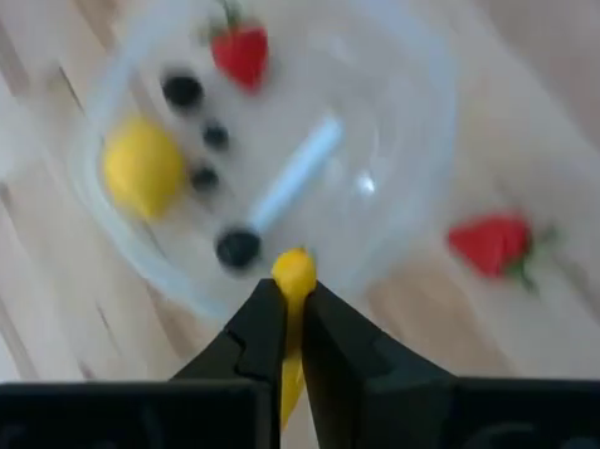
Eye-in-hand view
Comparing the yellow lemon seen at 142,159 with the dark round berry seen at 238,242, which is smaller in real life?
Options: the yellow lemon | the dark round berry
the dark round berry
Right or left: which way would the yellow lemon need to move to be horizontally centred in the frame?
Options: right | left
right
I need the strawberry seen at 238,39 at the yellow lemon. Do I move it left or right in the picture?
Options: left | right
left
